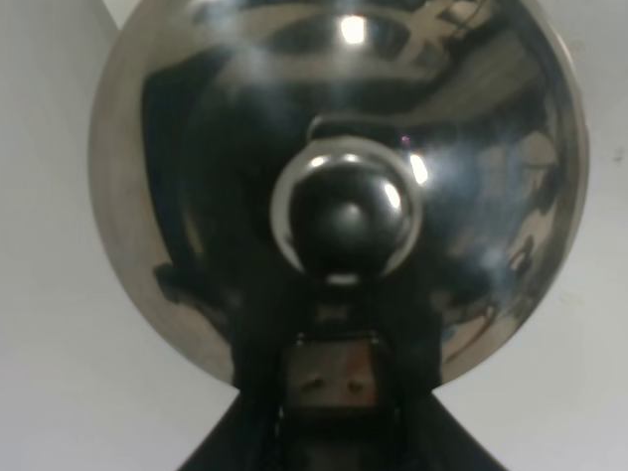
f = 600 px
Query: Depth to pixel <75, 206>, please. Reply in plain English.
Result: Roughly 11.4 in.
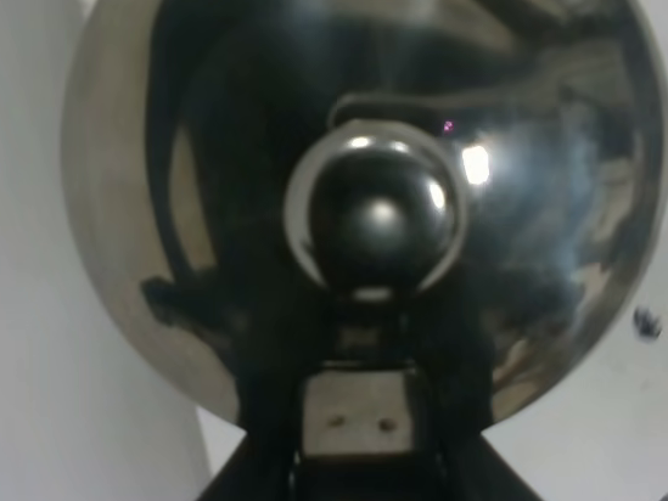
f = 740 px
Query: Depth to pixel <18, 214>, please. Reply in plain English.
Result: Roughly 12.7 in.
